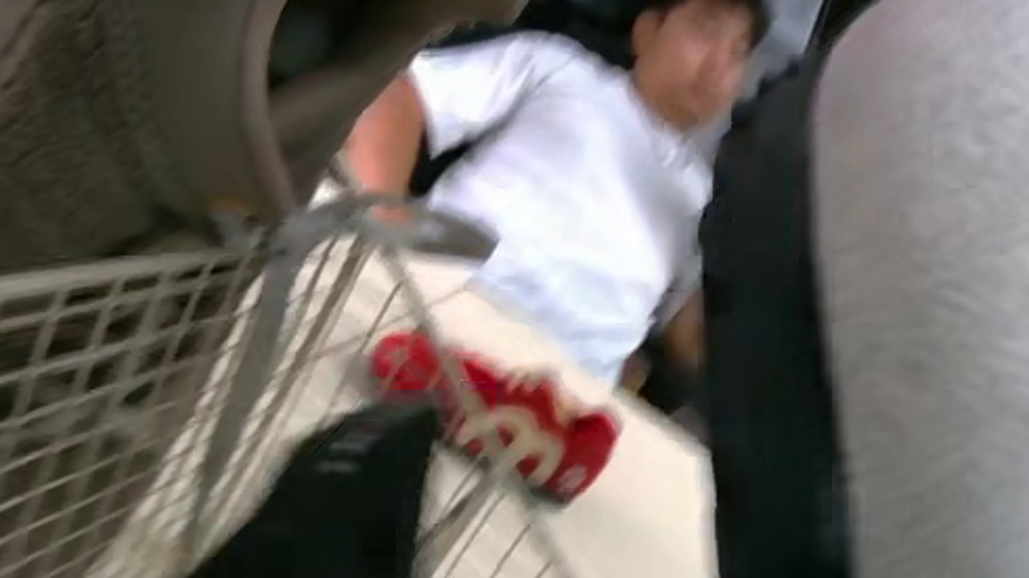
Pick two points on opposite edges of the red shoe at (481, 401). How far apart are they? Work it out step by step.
Physical size ≈ 15.2 cm
Edge pixels: (376, 347), (603, 464)
Apparent size = √((603 - 376)² + (464 - 347)²) = 255 px
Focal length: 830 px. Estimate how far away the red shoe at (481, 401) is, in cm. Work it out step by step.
Depth = focal length · physical size / apparent size = 830 · 15.2 / 255 = 49.5 cm
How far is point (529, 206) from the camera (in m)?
1.038
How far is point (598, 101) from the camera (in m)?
1.103
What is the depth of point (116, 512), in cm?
20.7
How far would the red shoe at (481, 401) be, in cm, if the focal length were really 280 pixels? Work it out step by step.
Depth = focal length · physical size / apparent size = 280 · 15.2 / 255 = 16.7 cm
